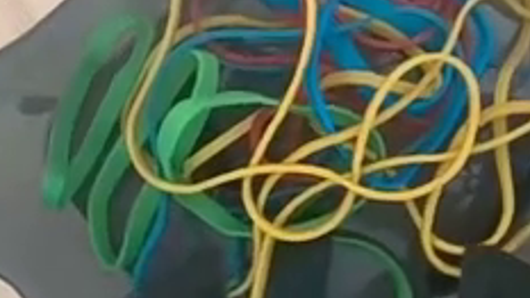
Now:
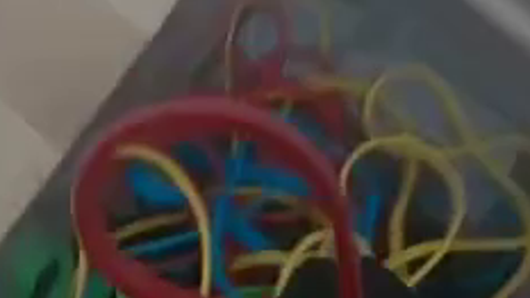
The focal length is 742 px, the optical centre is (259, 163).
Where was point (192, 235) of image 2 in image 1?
[290, 33]
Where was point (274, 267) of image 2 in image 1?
[369, 88]
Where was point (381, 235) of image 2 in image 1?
[486, 86]
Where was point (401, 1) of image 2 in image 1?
out of view
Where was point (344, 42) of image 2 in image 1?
out of view
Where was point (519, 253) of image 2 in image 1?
out of view
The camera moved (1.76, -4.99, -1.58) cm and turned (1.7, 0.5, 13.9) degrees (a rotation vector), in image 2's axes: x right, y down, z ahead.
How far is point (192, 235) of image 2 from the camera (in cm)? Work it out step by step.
Same point in image 1: (290, 33)
Lens distortion: small
With the camera's turn undone = (290, 33) rotated by (-1.7, -0.5, -13.9) degrees = (254, 53)
Parallax in y = 53 - 235 = -182 px
Pixels from centre = 53 - 163 = -110 px
Depth = (focal length * move down - pixels from centre * move ahead) / parallax = (742 * (-4.99) - (-110) * (-1.58)) / (-182) = (-3702.58 - 173.8) / (-182) = -3876.38 / (-182) = 21.3 cm
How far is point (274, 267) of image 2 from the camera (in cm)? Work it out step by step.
Same point in image 1: (369, 88)
Lens distortion: small
With the camera's turn undone = (369, 88) rotated by (-1.7, -0.5, -13.9) degrees = (344, 87)
Parallax in y = 87 - 267 = -180 px
Pixels from centre = 87 - 163 = -76 px
Depth = (focal length * move down - pixels from centre * move ahead) / parallax = (742 * (-4.99) - (-76) * (-1.58)) / (-180) = (-3702.58 - 120.08) / (-180) = -3822.66 / (-180) = 21.2 cm
